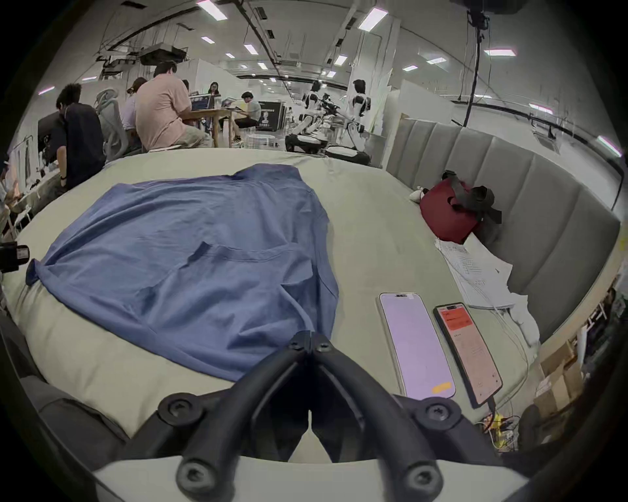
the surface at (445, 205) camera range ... 17 inches.
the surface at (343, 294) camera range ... 9 inches.
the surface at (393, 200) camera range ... 22 inches.
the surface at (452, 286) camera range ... 11 inches.
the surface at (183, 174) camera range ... 19 inches.
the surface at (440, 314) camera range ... 9 inches.
